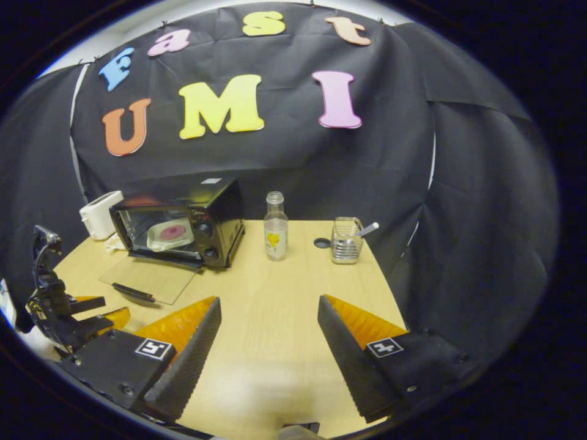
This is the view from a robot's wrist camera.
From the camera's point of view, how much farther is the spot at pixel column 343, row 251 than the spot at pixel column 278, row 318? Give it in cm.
15.7 centimeters.
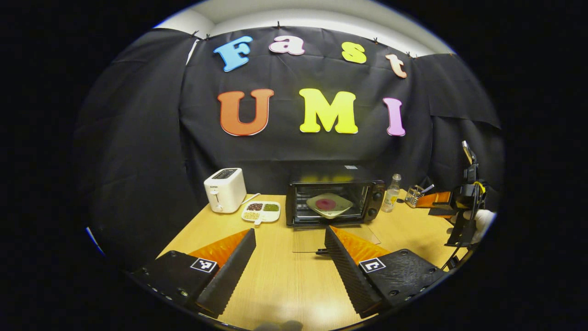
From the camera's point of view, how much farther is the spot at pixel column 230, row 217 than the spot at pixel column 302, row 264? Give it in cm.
20.6 centimeters.
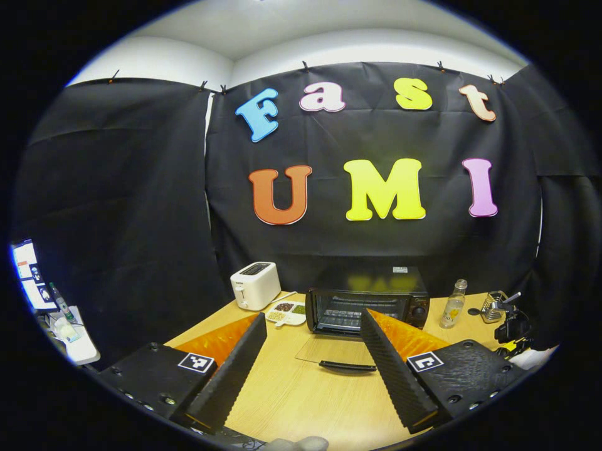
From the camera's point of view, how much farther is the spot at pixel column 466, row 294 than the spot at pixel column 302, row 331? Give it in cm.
8.7 centimeters.
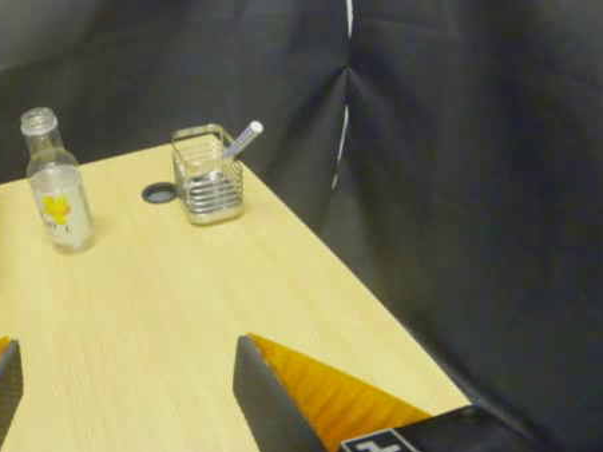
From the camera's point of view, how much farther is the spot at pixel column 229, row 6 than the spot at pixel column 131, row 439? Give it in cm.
44.3 centimeters.
